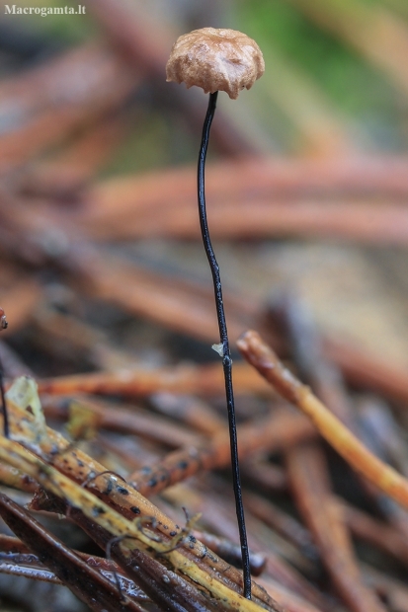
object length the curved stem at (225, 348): 3.1 centimetres
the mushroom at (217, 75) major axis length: 3.4 centimetres
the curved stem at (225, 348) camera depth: 5.5 centimetres
